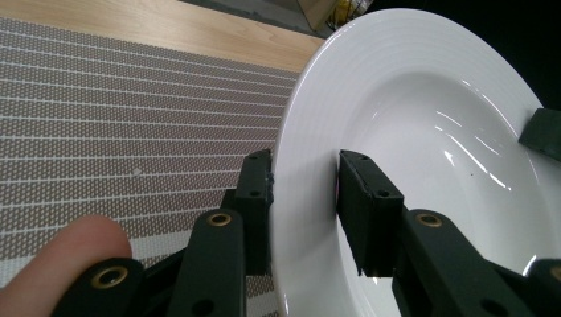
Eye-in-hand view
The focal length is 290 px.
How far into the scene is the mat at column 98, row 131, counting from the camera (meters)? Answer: 0.173 meters
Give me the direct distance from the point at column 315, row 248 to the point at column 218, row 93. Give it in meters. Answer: 0.180 meters
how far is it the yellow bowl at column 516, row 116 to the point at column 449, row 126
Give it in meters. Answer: no yellow bowl in view
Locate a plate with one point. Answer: column 430, row 131
